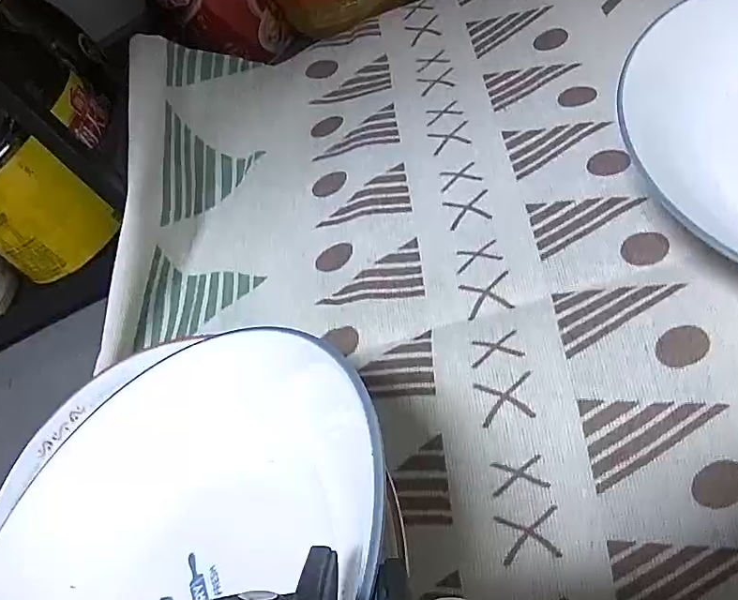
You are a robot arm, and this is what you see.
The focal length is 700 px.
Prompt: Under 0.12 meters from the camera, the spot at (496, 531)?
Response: No

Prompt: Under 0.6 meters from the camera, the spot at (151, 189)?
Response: Yes

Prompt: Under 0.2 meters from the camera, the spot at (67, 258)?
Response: No

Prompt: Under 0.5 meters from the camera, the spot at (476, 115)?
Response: Yes

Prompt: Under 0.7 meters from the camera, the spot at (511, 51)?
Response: Yes

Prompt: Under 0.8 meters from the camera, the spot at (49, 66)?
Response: Yes

